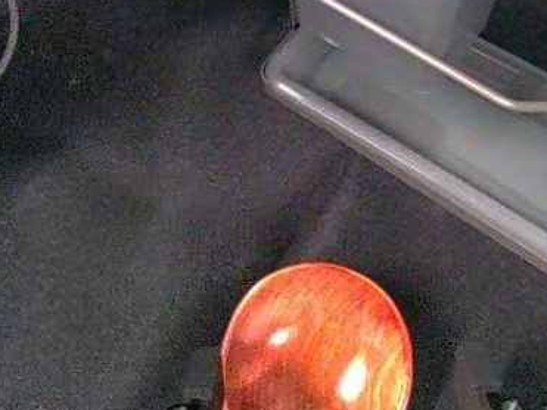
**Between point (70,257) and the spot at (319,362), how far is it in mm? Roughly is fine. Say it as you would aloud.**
one hundred ten millimetres

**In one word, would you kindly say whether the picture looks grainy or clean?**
Grainy

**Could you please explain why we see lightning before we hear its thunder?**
Light travels through air much faster than sound does.

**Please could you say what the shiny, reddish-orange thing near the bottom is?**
A rounded object with wood grain

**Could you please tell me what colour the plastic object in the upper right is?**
Grey

